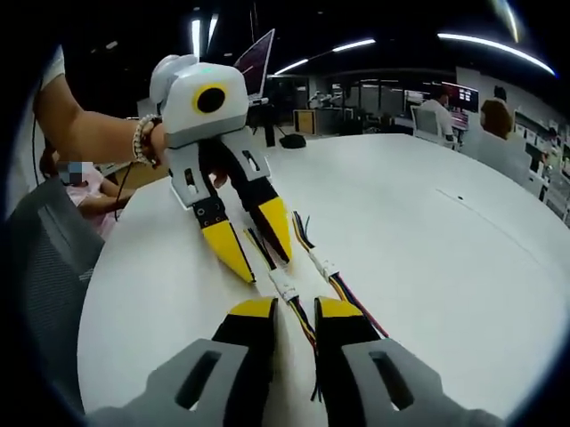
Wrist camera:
closer to camera: the point at x=303, y=73 or the white connector @ x=285, y=287?
A) the white connector @ x=285, y=287
B) the point at x=303, y=73
A)
If you measured from the camera, how much farther would the point at x=374, y=79 be than the point at x=204, y=253?
A) 78.0 centimetres
B) 356.5 centimetres
C) 166.7 centimetres
D) 36.5 centimetres
B)
Who's closer to the camera, the point at x=326, y=222 or the point at x=396, y=165?
A) the point at x=326, y=222
B) the point at x=396, y=165
A)
How far away does the point at x=378, y=140 sit from the point where this was shot?
A) 383.0 centimetres
B) 61.3 centimetres
C) 112.9 centimetres
D) 208.0 centimetres
B)
